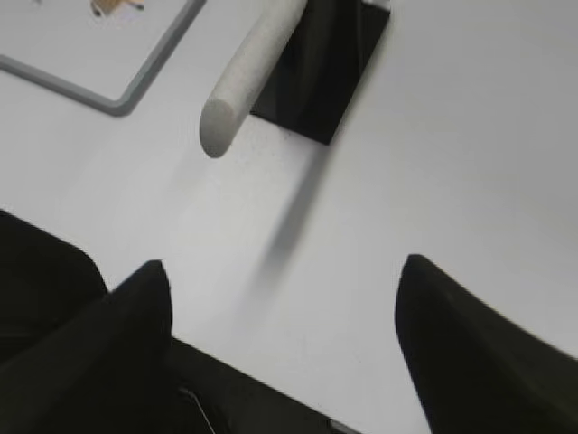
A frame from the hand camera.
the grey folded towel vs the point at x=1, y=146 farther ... not found
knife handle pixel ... x=245, y=86
